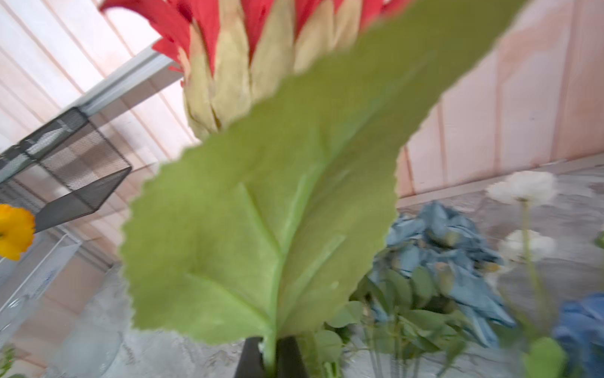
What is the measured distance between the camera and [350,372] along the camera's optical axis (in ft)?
1.068

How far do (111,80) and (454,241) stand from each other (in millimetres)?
503

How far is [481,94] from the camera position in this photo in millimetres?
382

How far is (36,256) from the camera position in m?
0.538

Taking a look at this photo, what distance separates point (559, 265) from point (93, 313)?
2.994 feet

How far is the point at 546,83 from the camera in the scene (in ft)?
1.217

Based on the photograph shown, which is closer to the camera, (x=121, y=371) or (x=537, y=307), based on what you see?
(x=537, y=307)

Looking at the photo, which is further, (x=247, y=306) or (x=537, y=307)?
(x=537, y=307)

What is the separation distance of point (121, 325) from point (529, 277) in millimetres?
732

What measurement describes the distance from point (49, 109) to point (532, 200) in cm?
78.1

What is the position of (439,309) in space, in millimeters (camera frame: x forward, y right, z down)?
(297, 146, 122)

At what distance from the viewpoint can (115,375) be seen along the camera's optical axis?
1.452ft

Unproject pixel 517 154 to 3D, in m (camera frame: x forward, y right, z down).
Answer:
(0.436, 0.326, -0.050)

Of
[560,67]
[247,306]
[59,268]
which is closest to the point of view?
[247,306]

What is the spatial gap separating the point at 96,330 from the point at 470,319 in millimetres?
637

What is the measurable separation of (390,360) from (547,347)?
0.143 metres

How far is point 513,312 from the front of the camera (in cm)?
31.6

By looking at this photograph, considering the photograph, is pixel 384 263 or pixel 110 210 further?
pixel 110 210

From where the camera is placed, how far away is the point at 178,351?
42.7 centimetres

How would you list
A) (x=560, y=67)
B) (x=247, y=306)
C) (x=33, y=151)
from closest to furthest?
(x=247, y=306) < (x=33, y=151) < (x=560, y=67)

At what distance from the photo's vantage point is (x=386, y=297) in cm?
32.0

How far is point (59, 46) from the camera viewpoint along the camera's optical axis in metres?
0.351

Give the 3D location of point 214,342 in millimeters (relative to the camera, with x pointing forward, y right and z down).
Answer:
(72, -27, 43)
